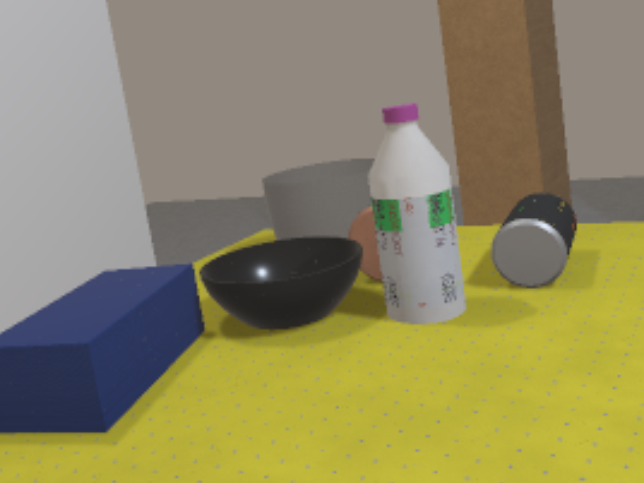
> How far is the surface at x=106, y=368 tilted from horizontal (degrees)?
89
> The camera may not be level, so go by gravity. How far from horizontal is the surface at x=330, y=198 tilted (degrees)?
88
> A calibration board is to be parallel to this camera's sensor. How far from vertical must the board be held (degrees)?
13
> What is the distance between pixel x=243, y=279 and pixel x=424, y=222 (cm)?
22.3
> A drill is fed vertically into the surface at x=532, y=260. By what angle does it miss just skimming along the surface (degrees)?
0
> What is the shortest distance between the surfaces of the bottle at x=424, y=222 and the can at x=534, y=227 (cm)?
4.3
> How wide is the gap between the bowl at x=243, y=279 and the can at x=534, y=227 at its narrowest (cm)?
11.9
